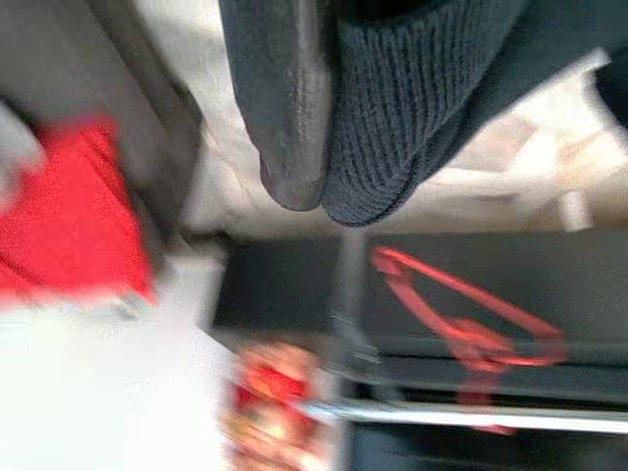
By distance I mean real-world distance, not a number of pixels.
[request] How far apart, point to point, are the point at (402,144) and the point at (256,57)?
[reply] 3.9 cm.
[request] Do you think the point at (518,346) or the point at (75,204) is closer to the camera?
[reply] The point at (75,204).
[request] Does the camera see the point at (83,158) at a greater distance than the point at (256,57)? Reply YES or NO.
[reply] YES.
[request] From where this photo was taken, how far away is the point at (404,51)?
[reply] 7.2 cm.
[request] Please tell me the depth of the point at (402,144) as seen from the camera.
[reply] 7.2 cm.
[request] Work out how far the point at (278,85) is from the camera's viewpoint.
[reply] 8.5 cm.
